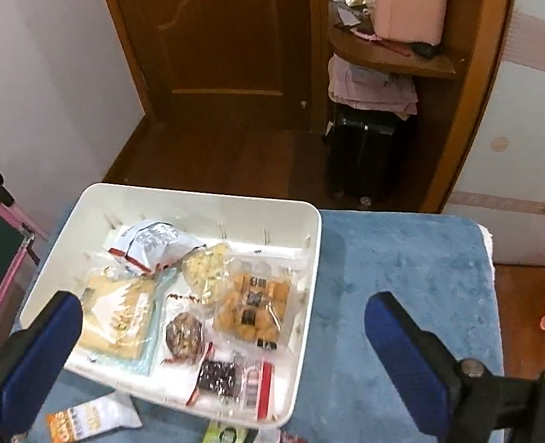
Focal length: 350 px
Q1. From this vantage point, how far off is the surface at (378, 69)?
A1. about 69.6cm

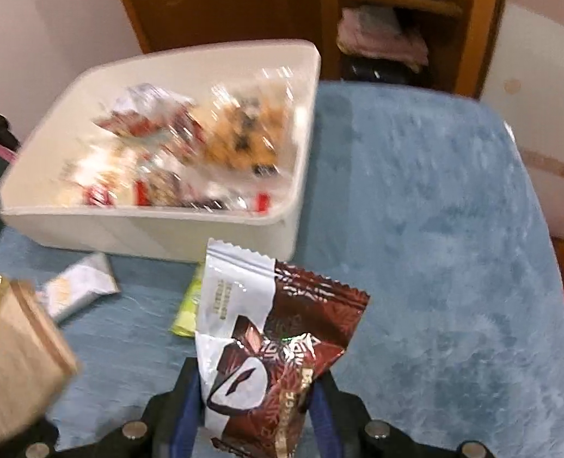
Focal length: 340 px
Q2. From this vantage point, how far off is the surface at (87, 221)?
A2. about 23.8cm

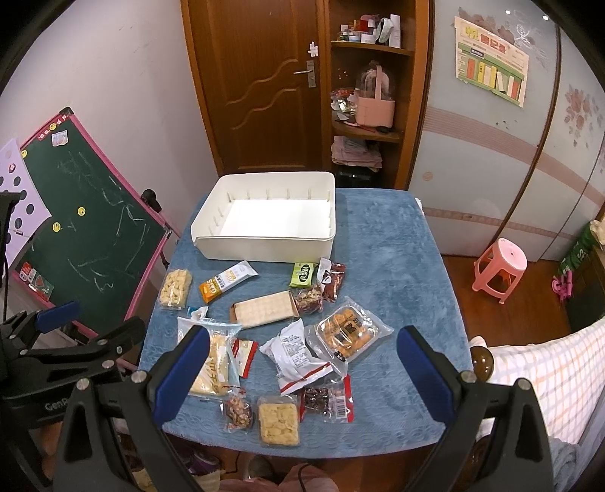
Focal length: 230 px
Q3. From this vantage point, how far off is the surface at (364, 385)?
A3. about 34.1cm

